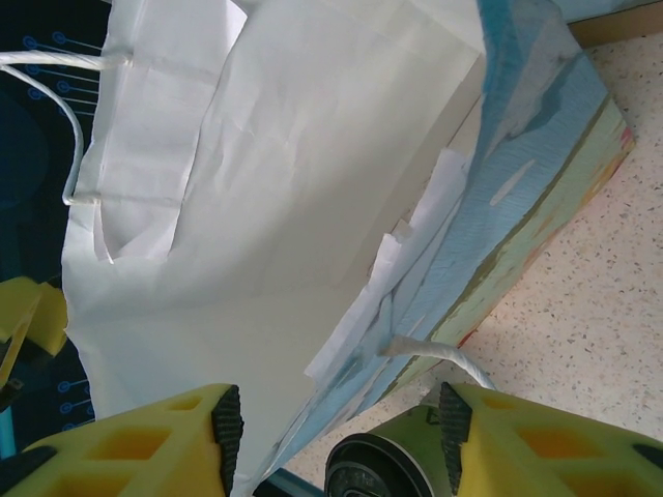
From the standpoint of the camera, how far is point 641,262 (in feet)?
0.861

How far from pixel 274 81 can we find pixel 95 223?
11.0 cm

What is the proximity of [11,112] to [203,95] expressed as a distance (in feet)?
1.941

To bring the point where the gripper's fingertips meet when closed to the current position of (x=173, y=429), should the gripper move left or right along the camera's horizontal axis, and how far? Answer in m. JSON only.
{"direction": "left", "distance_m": 0.029}

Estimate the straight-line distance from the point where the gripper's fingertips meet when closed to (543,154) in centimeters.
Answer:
11.0

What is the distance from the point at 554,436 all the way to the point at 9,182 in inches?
29.32

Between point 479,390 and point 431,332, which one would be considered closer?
point 479,390

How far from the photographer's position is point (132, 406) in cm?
19.2

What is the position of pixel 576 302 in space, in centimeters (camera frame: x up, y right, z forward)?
(-3.6, 17.5, 28.8)

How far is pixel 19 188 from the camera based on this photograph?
600 millimetres

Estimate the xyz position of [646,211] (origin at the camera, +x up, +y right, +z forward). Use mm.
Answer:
(26, 202, 258)

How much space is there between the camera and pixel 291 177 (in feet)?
0.812

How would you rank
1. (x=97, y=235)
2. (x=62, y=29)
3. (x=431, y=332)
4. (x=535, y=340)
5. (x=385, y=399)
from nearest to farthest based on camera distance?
1. (x=97, y=235)
2. (x=431, y=332)
3. (x=535, y=340)
4. (x=385, y=399)
5. (x=62, y=29)

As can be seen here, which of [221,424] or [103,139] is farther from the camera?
[103,139]

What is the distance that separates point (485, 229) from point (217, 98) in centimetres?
13.4

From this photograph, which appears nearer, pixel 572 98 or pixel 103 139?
pixel 572 98

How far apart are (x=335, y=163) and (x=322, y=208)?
3.5 centimetres

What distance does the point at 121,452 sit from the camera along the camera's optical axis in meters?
0.071

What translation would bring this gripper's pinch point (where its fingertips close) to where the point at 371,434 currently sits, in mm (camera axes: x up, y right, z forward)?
(-98, 27, 201)

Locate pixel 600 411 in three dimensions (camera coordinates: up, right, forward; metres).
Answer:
(-0.113, 0.190, 0.285)

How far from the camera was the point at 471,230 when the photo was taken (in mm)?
147

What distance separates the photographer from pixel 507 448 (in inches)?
2.44

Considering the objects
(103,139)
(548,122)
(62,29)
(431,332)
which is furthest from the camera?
(62,29)

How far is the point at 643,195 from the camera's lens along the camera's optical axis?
0.848 feet

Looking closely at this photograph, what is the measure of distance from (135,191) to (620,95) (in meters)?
0.298

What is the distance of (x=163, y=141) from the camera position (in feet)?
0.608

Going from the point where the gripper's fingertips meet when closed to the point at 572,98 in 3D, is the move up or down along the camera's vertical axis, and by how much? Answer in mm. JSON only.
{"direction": "up", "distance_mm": 83}
